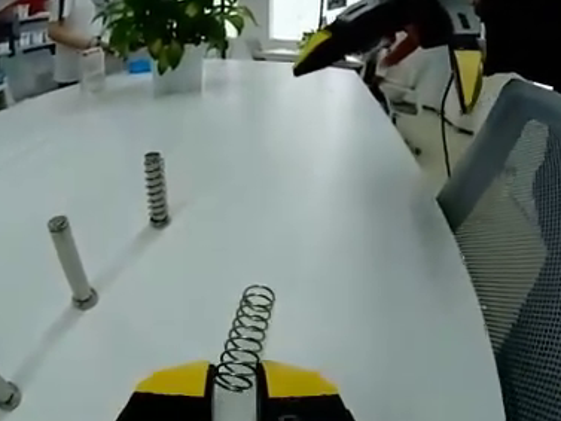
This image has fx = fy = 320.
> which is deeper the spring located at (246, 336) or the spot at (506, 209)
The spot at (506, 209) is deeper.
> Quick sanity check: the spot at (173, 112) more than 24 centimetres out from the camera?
Yes.
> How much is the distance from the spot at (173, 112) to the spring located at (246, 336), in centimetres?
50.8 centimetres or so.
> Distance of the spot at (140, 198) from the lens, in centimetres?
Close to 27.0 centimetres.
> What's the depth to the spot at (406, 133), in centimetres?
That's 351.5 centimetres.
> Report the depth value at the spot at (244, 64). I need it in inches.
It's roughly 58.6 inches from the lens.
